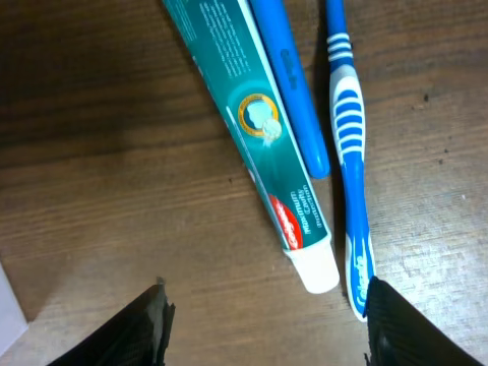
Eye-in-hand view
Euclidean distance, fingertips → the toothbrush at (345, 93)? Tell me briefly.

The fingertips are 3.3 inches from the toothbrush at (345, 93).

